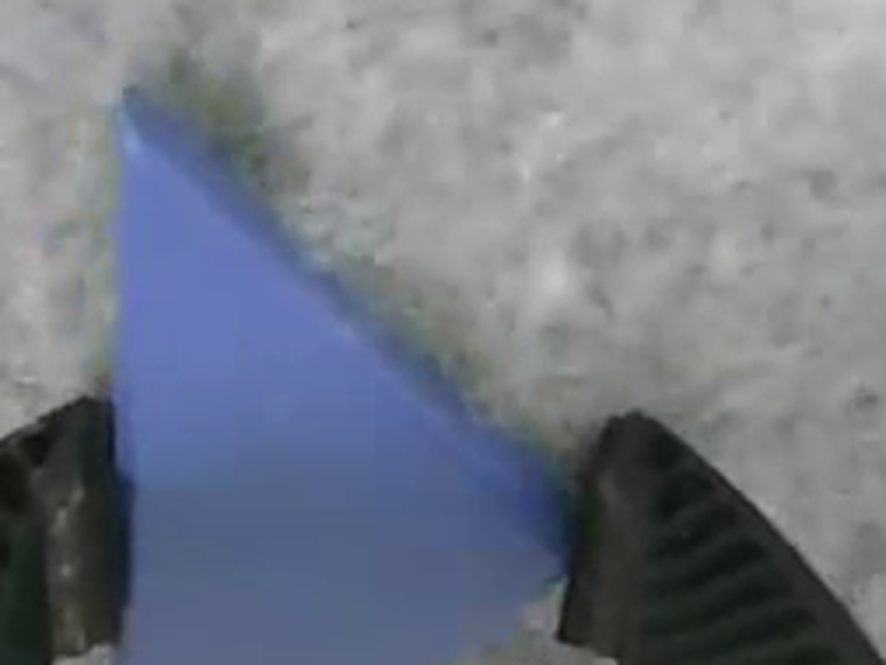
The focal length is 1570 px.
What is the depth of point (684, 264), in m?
0.11
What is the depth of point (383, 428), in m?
0.11
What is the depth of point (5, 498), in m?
0.11
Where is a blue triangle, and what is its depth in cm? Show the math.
Location: (341, 533)
Edge pixels: (131, 484), (555, 484)
Size in pixels = 555 − 131 = 424 px
Real size ≈ 3.1 cm
Depth = focal length × real size ÷ size in pixels = 1570 × 3.1 ÷ 424 = 11.5 cm
